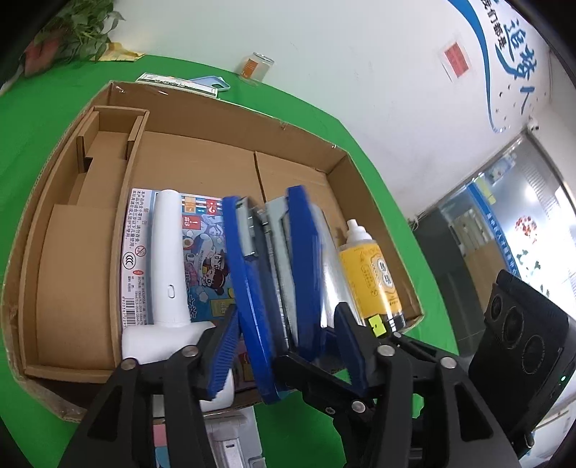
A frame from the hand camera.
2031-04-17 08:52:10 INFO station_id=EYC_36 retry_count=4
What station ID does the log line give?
The station ID in the log line is EYC_36.
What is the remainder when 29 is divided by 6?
Five
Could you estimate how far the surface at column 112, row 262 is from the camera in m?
I'd say 0.122m.
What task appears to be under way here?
Picking or placing an item in a box
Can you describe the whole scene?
An open, divided cardboard box sits on a bright green surface and holds a white object with a long handle, a colourful printed item and a yellow and white bottle. A black gripper with blue fingertips reaches in from the lower right. A white wall, some leaves and a few small items can be seen in the background.
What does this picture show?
A black robotic gripper with blue fingertips is reaching into an open cardboard box of assorted items on a green surface.
